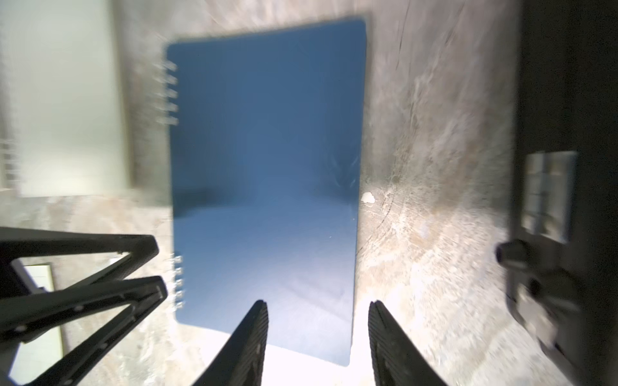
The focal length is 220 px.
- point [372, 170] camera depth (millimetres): 145
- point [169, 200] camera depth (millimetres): 188
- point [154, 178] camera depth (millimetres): 190
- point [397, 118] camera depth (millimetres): 138
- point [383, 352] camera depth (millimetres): 81
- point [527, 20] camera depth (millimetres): 110
